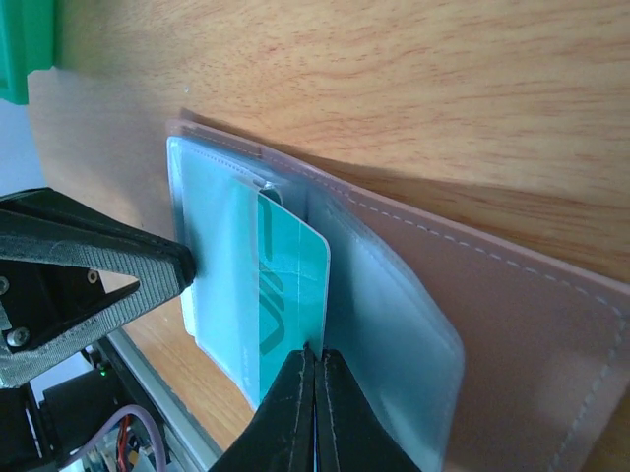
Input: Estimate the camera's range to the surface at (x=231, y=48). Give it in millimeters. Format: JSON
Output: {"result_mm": 120}
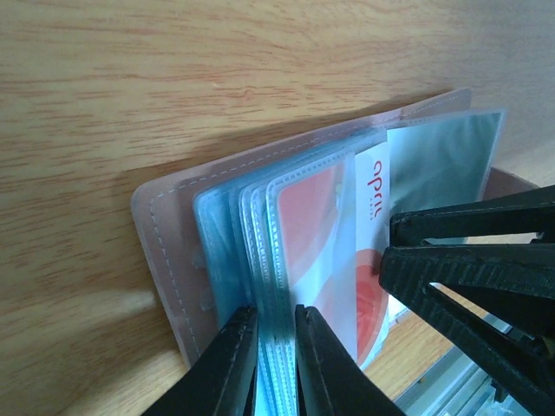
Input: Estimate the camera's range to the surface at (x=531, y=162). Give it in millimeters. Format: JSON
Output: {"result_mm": 252}
